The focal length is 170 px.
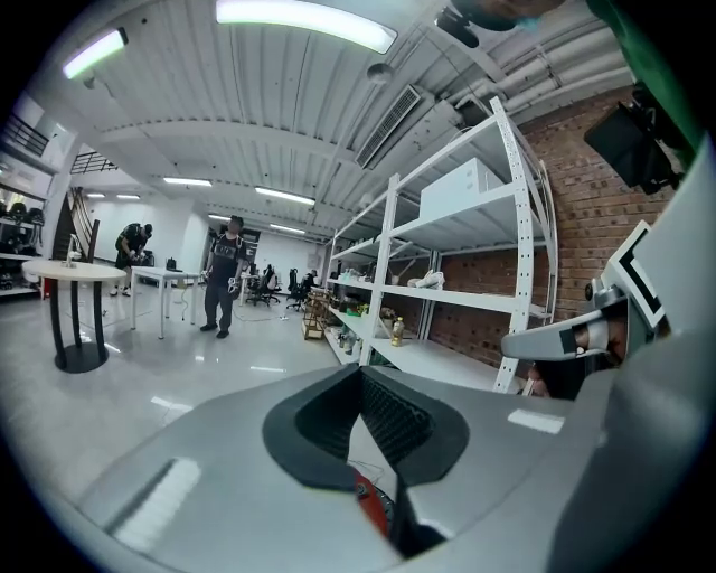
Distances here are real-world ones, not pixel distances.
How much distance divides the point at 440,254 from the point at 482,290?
52.6 centimetres

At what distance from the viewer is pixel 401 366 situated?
0.858 metres

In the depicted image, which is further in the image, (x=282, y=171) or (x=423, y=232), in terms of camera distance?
(x=282, y=171)

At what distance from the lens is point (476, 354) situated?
104.2 cm

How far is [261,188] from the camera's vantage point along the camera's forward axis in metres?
2.721

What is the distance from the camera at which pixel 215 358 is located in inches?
52.93

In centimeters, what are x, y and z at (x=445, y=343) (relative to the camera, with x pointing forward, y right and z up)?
(131.1, 78.0, -52.6)

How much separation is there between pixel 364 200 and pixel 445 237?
1376 millimetres

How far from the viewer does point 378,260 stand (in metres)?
1.332

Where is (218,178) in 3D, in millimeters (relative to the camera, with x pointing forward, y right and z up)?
(2832, -3139, 2387)

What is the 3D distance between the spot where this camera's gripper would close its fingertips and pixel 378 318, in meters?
1.191

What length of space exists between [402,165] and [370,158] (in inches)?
16.42

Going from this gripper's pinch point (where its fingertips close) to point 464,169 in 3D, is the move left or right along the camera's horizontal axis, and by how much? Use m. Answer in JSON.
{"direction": "right", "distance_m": 0.548}

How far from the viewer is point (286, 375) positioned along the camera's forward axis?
145.8cm

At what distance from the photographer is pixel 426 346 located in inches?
47.56

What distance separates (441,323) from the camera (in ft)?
4.581

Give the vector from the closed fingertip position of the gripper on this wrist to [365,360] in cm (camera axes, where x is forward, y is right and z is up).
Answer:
(113.1, 6.5, -56.1)

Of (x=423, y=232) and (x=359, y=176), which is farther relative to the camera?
(x=359, y=176)

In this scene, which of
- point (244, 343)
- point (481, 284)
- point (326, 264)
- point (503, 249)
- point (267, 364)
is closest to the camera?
point (503, 249)

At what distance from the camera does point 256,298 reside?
4584 mm

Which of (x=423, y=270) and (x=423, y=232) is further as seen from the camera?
(x=423, y=270)

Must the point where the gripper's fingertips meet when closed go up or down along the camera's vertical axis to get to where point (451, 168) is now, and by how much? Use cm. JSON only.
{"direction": "up", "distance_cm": 80.6}

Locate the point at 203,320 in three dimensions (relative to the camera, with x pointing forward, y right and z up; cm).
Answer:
(213.7, -248.1, -62.0)

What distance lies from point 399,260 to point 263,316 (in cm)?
302.6

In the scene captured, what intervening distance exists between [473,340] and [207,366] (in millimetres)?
2316

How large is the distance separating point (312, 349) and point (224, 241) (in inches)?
73.52

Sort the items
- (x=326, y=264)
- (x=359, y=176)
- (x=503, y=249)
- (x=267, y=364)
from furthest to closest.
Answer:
1. (x=326, y=264)
2. (x=359, y=176)
3. (x=267, y=364)
4. (x=503, y=249)
